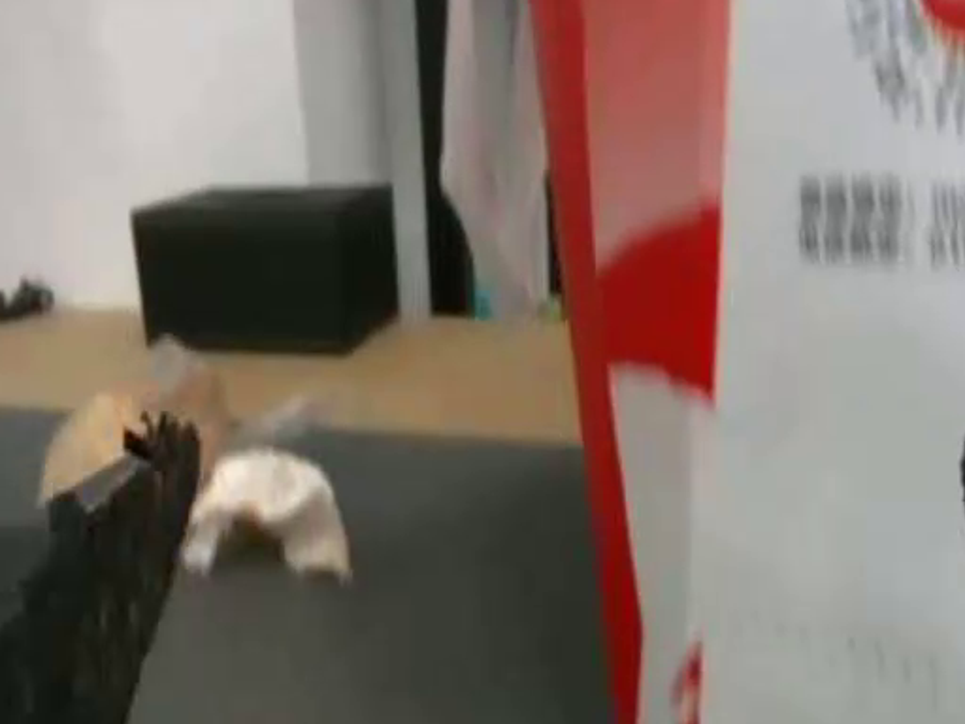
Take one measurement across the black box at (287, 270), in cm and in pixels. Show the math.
True size ≈ 22.6 cm
Edge pixels: (139, 273), (395, 268)
Size in pixels = √((395 − 139)² + (273 − 268)²) = 256 px
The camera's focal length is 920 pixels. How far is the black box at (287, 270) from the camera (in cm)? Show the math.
Depth = focal length × true size ÷ size in pixels = 920 × 22.6 ÷ 256 = 81.2 cm
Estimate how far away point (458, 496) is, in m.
0.526
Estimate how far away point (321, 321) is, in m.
0.775
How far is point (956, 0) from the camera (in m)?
0.165
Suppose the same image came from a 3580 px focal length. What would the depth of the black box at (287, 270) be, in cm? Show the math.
Depth = focal length × true size ÷ size in pixels = 3580 × 22.6 ÷ 256 = 316.0 cm
